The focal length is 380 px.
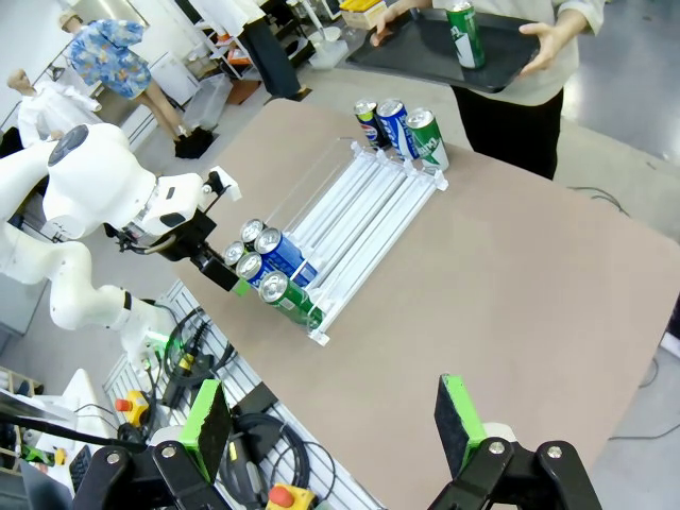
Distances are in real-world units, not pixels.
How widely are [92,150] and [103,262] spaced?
3.23m

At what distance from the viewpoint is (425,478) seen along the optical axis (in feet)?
1.60

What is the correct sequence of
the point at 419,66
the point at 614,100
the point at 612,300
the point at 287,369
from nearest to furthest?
the point at 612,300
the point at 287,369
the point at 419,66
the point at 614,100

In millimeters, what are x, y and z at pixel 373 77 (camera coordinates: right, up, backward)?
(227, 1348, -2531)

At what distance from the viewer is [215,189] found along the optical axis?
0.51 meters

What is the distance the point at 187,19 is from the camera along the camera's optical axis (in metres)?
3.67

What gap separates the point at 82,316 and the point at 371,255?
2.244ft

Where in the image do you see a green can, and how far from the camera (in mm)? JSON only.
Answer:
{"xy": [464, 35], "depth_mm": 585}

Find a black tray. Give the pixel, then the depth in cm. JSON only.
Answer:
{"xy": [425, 51], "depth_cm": 75.2}

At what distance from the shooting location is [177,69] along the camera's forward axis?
346.3cm

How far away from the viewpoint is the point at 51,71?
2861 millimetres

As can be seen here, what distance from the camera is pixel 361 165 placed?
0.82 meters

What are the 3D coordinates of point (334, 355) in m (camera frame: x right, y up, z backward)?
(-0.013, -0.151, -0.644)

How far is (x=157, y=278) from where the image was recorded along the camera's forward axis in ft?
8.17

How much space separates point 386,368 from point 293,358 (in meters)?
0.17

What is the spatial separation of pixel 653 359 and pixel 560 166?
3.156ft

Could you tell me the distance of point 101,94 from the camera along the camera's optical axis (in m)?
3.29

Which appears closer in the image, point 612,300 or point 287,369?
point 612,300

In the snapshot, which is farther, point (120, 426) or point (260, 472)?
point (120, 426)
